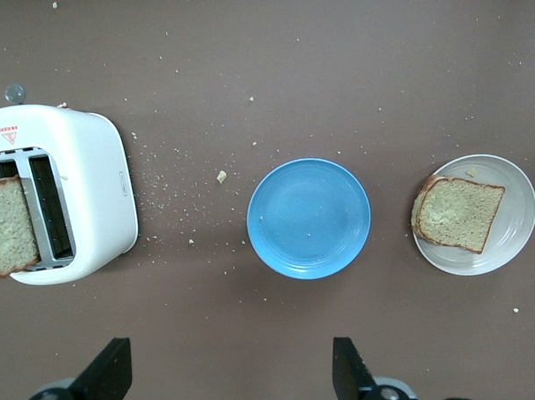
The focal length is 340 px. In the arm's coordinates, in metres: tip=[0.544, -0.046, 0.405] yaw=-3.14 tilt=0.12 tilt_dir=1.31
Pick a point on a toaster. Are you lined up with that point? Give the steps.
Toaster: at (66, 152)
Going straight down, the gripper lands at: (256, 203)
Gap right in the picture ≈ -0.218 m
Gap up in the picture ≈ 0.090 m
Picture right, in the arm's axes = (cos(yaw), sin(yaw)) = (cos(-3.14), sin(-3.14)) = (-1.000, -0.002)
Picture up, in the arm's axes = (-sin(yaw), cos(yaw)) = (0.002, -1.000)
Move = gap right × picture right + gap up × picture up = -0.218 × (-1.000, -0.002) + 0.090 × (0.002, -1.000) = (0.218, -0.090) m
New position = tip + move = (0.544, -0.046) + (0.218, -0.090) = (0.762, -0.136) m
Distance to move = √(0.218² + (-0.090)²) = 0.236 m
Lined up (within 0.02 m)? 0.236 ≥ 0.02, so no
